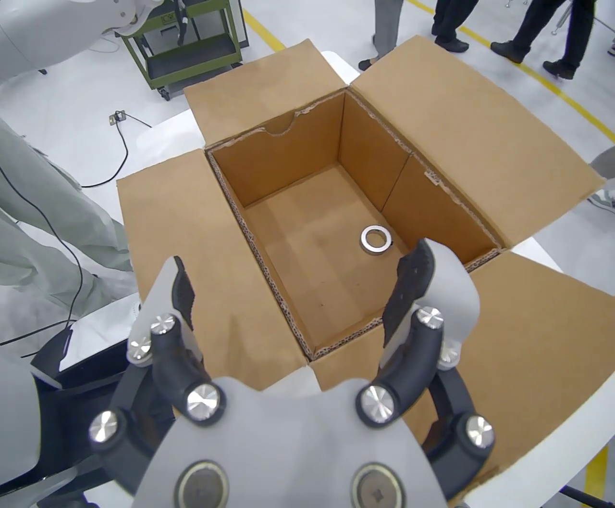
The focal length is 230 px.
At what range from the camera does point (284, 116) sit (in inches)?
12.92

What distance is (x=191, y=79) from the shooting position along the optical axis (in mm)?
1557

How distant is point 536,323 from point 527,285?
0.039 m

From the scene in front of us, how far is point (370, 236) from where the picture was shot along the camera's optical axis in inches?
15.92

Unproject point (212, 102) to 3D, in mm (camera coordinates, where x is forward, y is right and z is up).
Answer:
(334, -130, 214)

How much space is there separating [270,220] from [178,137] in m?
0.339

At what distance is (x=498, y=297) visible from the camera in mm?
188

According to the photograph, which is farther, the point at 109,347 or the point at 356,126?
the point at 109,347

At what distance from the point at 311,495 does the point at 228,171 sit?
375 millimetres

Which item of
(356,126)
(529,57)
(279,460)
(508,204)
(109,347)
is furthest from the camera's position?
(529,57)

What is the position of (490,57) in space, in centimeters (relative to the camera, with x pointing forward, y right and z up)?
(157.0, 147.1, 144.4)

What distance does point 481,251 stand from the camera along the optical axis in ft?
0.815

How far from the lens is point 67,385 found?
571 millimetres

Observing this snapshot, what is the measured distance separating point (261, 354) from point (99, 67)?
109.09 inches

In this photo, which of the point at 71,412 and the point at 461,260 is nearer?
the point at 461,260

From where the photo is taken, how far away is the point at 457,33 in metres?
1.706

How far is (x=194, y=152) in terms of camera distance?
307 millimetres

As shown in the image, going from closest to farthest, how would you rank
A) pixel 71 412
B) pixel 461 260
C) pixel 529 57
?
pixel 461 260 < pixel 71 412 < pixel 529 57

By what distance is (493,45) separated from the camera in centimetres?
158.2

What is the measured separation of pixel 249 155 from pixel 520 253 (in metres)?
0.491

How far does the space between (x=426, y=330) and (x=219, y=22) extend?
2.193m

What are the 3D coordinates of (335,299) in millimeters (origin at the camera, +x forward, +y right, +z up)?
(372, 57, -87)

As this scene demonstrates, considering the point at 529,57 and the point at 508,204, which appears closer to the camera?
the point at 508,204
